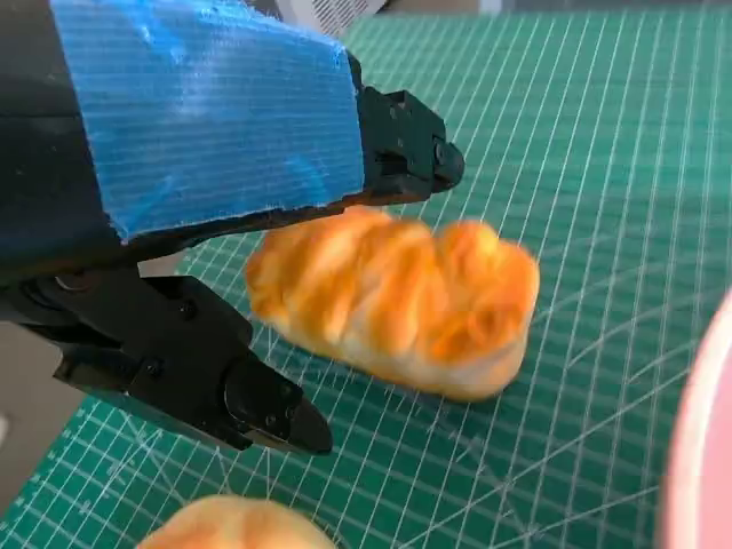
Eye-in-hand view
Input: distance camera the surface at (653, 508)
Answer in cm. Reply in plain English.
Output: The estimated depth of the surface at (653, 508) from the camera is 13.2cm.
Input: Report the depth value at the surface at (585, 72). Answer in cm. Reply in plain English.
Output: The range from the camera to the surface at (585, 72) is 24.1cm.
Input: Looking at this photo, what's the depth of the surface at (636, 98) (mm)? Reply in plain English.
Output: Along the camera's viewing axis, the surface at (636, 98) is 221mm out.
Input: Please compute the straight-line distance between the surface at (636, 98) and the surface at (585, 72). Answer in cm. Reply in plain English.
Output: Measured point to point, the surface at (636, 98) and the surface at (585, 72) are 3.4cm apart.
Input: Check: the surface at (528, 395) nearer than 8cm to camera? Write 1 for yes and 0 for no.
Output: 0
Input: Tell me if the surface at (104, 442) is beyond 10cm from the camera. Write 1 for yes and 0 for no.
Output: 1
